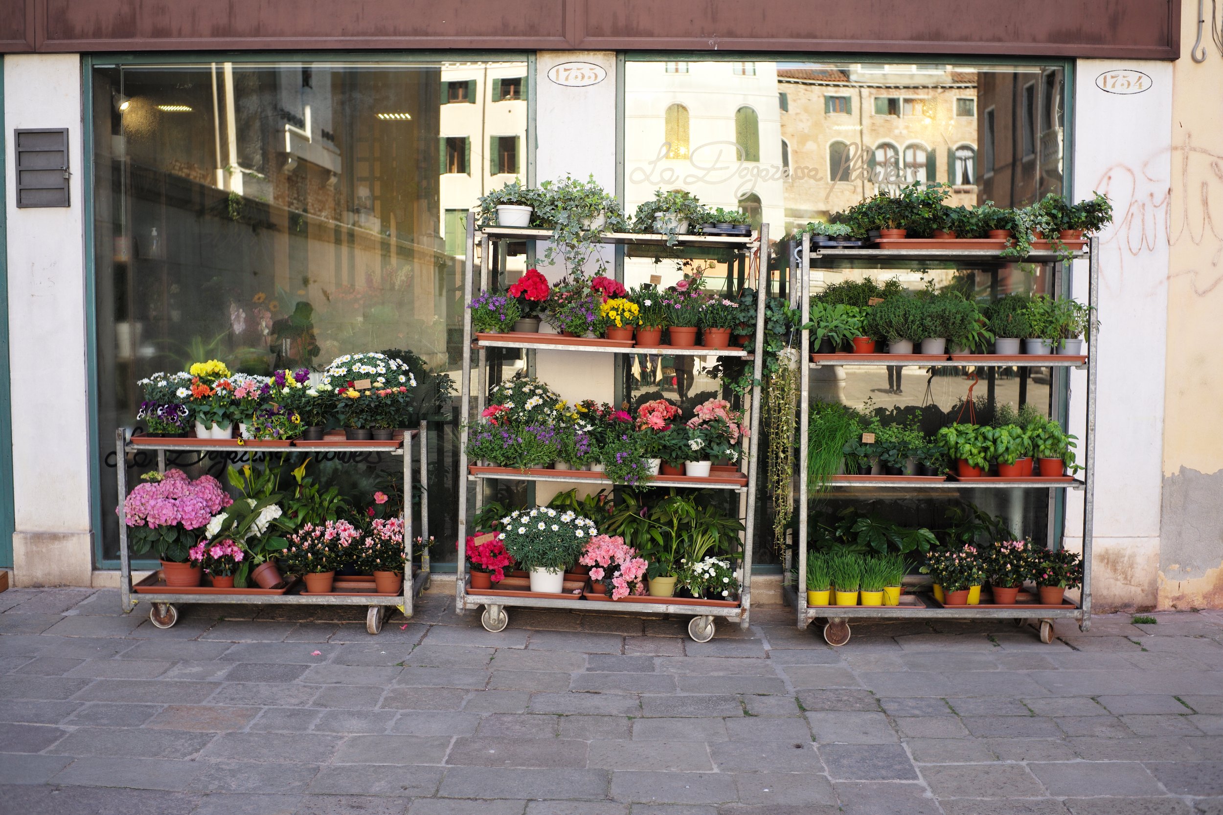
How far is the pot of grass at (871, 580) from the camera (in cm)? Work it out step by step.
Edge pixels: (875, 557), (870, 605)
Real size ≈ 27.7 cm
Size in pixels = √((875 - 870)² + (605 - 557)²) = 48 px
Focal length ≈ 930 px
Depth = focal length · real size / size in pixels = 930 · 27.7 / 48 = 536.7 cm
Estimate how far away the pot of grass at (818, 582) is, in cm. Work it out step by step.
Edge pixels: (817, 552), (819, 605)
Real size ≈ 30.6 cm
Size in pixels = √((819 - 817)² + (605 - 552)²) = 53 px
Depth = focal length · real size / size in pixels = 930 · 30.6 / 53 = 536.9 cm
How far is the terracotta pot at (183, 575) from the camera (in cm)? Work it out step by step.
Edge pixels: (162, 572), (201, 573)
Real size ≈ 22.5 cm
Size in pixels = √((201 - 162)² + (573 - 572)²) = 39 px
Depth = focal length · real size / size in pixels = 930 · 22.5 / 39 = 536.5 cm
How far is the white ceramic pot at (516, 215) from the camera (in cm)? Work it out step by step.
Edge pixels: (496, 208), (532, 210)
Real size ≈ 20.3 cm
Size in pixels = √((532 - 496)² + (210 - 208)²) = 36 px
Depth = focal length · real size / size in pixels = 930 · 20.3 / 36 = 524.4 cm
